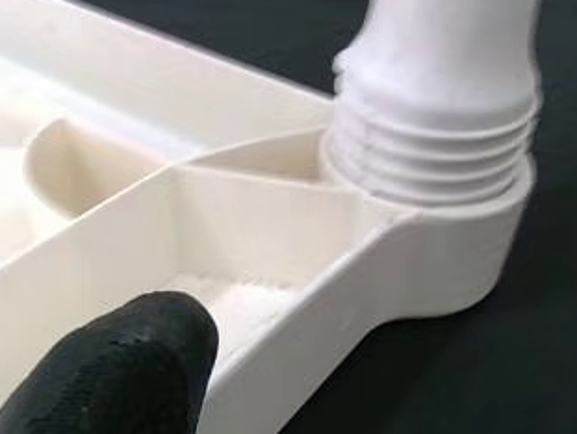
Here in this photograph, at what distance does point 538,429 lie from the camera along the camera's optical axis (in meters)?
0.20

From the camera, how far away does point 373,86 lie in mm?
196

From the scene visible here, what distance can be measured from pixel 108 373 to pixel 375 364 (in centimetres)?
15.4

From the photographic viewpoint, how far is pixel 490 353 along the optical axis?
22.7 centimetres

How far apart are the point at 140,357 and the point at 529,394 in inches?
6.43

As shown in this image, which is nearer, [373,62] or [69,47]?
[373,62]

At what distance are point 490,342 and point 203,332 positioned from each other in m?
0.15

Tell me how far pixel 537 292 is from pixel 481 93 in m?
0.09

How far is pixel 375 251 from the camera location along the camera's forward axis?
0.20 metres

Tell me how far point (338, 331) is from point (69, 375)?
0.13m

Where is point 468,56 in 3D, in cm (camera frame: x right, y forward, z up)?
(4.5, 18.6, 4.0)

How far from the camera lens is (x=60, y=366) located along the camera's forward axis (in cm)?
7.9

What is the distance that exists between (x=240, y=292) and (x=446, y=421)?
74mm

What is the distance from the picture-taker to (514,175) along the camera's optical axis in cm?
21.2

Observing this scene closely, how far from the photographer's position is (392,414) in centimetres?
20.9

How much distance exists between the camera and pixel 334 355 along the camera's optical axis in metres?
0.21

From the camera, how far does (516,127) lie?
19.8 cm

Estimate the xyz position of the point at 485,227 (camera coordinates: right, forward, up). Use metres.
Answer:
(0.056, 0.211, -0.003)

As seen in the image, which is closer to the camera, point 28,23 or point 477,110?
point 477,110

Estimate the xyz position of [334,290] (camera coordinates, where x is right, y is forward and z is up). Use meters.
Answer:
(0.012, 0.191, -0.019)
